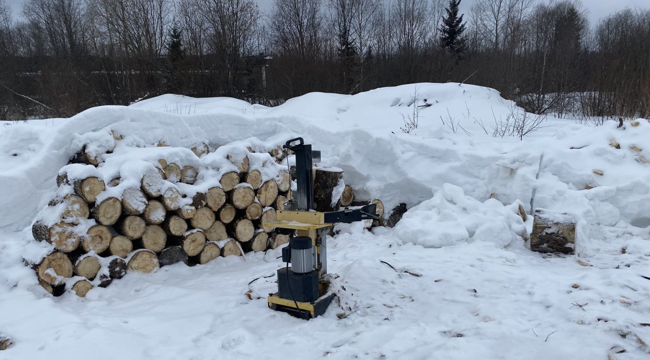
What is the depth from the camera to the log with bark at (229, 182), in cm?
487.1
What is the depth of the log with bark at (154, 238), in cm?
430.5
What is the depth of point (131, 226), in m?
4.109
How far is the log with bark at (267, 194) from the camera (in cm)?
529.3
